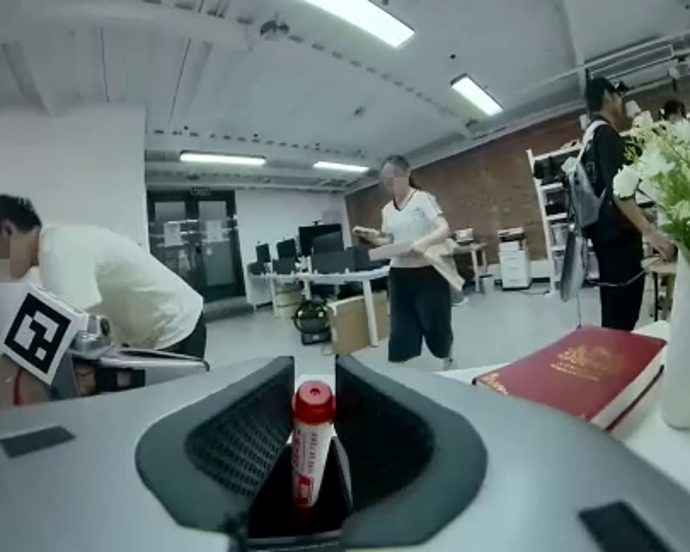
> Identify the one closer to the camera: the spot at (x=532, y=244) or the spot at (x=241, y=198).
The spot at (x=532, y=244)
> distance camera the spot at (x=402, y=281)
About 164 cm
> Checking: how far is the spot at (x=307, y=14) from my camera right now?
About 136 cm
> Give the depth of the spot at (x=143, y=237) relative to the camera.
About 202 cm
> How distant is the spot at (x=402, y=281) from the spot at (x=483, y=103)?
About 256 cm
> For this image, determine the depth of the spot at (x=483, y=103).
About 249 cm
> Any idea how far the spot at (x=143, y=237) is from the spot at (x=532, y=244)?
About 519 cm
